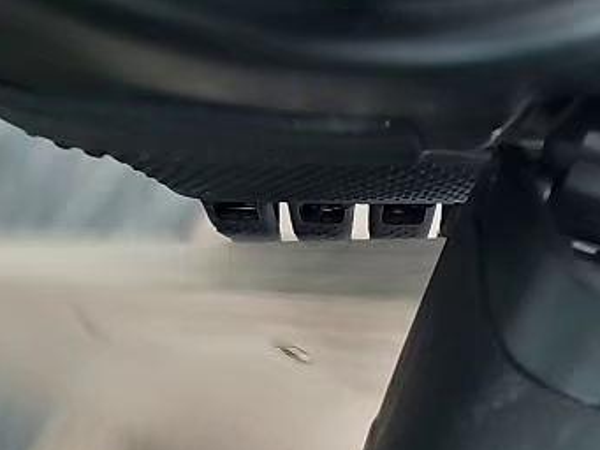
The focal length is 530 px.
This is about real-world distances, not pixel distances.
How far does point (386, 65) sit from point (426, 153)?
15mm

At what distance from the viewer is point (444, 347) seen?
6.2 centimetres

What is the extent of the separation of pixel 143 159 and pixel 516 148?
0.160 feet

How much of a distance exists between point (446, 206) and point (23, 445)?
64.7 centimetres

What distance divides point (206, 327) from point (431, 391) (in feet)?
0.350

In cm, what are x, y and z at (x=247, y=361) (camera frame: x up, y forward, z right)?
(-4.5, 17.3, -1.7)

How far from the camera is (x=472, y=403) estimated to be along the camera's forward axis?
58mm

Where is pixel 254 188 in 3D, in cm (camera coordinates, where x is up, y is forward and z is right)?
(0.6, 9.5, -0.8)

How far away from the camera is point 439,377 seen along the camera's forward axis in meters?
0.062

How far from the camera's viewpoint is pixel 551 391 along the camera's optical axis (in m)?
0.052

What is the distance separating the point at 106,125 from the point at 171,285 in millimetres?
81

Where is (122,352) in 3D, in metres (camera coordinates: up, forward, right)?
(-0.050, 0.212, -0.068)

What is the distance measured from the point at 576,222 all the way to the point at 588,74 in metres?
0.014

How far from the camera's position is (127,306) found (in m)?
0.165

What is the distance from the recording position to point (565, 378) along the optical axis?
5.2cm

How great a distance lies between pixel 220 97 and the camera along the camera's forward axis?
6.2cm

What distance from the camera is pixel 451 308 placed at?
61 millimetres

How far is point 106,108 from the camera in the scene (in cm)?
6.6
